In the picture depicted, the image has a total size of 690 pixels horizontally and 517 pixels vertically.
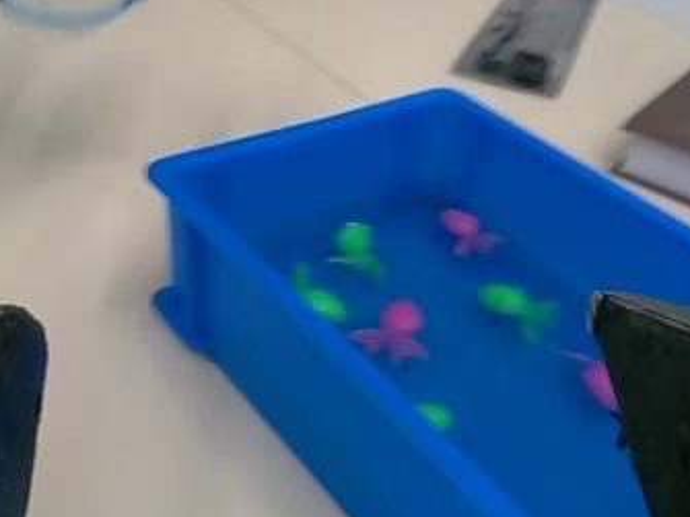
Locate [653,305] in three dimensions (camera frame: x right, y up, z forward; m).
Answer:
(0.034, -0.005, 0.090)

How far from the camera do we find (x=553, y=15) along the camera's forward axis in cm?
80.1

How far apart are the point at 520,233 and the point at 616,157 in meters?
0.18

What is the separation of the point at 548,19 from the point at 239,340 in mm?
571

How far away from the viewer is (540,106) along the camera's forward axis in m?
0.66

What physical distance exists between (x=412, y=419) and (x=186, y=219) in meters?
0.13

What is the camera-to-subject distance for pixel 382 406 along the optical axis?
0.27 meters

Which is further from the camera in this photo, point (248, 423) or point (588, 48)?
point (588, 48)

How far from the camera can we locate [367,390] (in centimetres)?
27.3

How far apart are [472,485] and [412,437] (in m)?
0.02

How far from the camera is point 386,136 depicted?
1.440 ft

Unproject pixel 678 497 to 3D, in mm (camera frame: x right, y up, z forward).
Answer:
(33, -24, 82)

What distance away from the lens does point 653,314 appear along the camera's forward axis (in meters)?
0.09

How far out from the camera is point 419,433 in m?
0.26

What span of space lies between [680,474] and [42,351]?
71 millimetres

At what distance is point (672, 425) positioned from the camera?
8.2cm

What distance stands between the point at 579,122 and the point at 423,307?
11.97 inches

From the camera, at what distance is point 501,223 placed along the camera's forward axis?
46.7 centimetres

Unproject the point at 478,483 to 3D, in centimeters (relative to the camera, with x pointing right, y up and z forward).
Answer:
(4.1, -6.9, 25.0)
